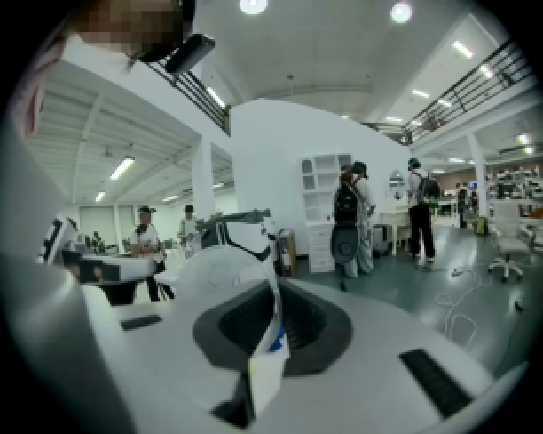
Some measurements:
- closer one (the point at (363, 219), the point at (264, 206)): the point at (363, 219)
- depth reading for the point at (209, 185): 1.70 metres
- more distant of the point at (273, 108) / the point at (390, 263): the point at (273, 108)
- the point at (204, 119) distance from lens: 1.64 metres
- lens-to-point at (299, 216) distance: 2.30 metres
